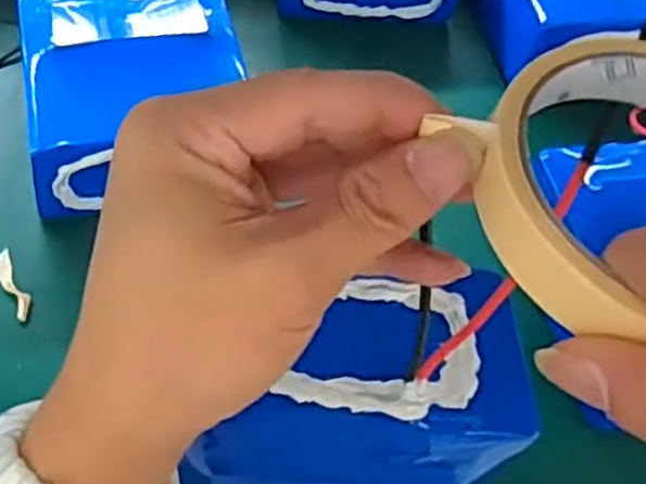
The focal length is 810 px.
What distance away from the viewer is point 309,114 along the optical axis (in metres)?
0.21

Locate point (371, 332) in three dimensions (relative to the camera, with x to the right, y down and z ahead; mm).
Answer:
(18, 35, 349)

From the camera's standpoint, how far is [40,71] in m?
0.47

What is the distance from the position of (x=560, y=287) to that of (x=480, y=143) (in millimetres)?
39

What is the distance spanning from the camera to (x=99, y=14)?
49.5cm

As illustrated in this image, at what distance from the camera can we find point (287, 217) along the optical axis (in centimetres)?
20.8

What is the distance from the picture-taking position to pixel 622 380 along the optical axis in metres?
0.19

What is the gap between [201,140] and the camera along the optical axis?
205mm

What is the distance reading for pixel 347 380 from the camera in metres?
0.33

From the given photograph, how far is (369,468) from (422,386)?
43mm

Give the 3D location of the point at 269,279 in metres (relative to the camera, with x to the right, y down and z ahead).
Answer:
(-0.013, 0.008, 0.199)

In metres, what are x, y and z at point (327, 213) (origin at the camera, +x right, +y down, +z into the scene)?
(0.000, -0.008, 0.209)

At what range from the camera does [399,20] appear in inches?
25.74

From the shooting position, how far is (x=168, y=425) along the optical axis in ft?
0.69
